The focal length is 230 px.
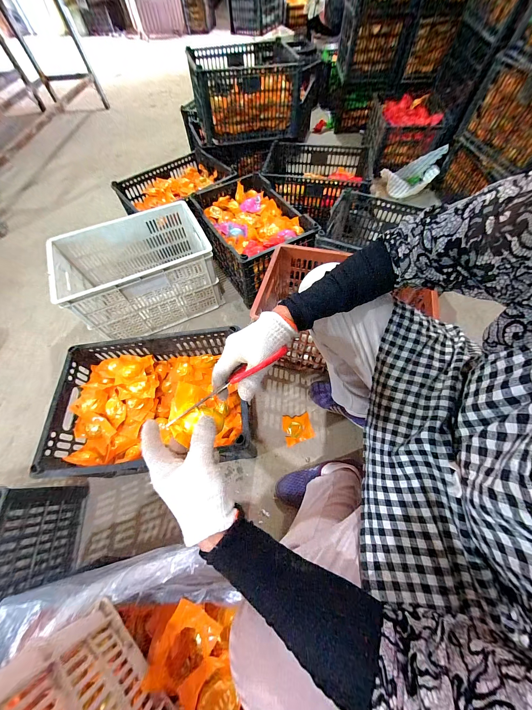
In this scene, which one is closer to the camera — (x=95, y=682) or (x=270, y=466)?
(x=95, y=682)

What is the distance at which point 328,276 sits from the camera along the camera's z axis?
0.342 meters

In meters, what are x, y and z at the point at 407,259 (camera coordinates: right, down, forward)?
(0.186, -0.125, 0.306)

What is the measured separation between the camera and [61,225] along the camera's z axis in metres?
1.241

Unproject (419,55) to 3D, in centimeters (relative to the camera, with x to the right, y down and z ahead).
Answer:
(78.4, -153.2, 119.0)

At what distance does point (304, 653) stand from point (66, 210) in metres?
1.871

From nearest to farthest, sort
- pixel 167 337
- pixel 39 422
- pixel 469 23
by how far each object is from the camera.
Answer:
pixel 167 337, pixel 39 422, pixel 469 23

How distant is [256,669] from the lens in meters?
0.232

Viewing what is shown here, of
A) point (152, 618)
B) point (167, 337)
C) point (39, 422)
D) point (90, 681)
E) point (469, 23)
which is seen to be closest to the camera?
point (90, 681)

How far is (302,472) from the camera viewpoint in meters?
0.619

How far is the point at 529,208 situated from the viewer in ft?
0.622

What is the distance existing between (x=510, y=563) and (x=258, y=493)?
0.530 metres

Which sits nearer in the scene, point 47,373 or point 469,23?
point 47,373

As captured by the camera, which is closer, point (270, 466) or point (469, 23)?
point (270, 466)

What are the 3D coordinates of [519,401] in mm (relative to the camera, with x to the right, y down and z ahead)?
(239, 44, 219)

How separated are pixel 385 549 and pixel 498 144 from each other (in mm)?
1413

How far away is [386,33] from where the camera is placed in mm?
1174

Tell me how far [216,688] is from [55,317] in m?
1.165

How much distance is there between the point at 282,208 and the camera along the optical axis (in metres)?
0.883

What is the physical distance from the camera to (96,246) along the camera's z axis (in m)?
0.837

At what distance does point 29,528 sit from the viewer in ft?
1.625

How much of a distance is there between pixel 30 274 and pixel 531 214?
1622 millimetres

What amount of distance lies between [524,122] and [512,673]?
1393 millimetres
